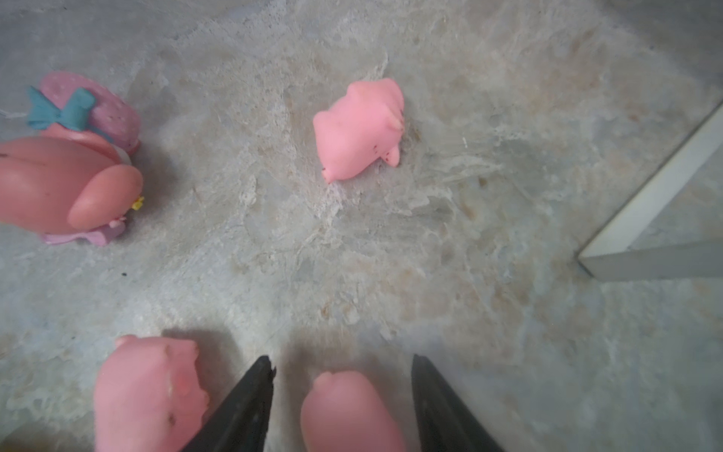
How far in front of the end effector tip, along its axis, is the small pink pig at [360, 127] in inches? Answer in JSON.
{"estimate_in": 1.9}
Which way and how far, horizontally and vertically, to line the fingers up with the small pink pig at [360, 127] in inches? Answer in JSON. Count left and down as positive.
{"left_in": -0.2, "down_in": -3.0}
